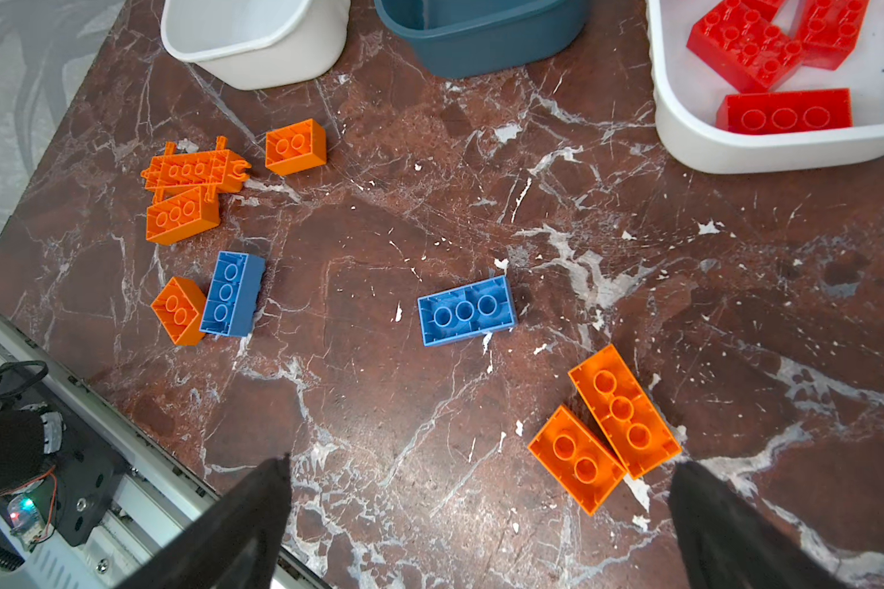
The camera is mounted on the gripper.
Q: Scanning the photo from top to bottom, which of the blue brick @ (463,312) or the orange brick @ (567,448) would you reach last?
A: the orange brick
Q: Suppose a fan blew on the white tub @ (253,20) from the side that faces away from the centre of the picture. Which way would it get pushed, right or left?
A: right
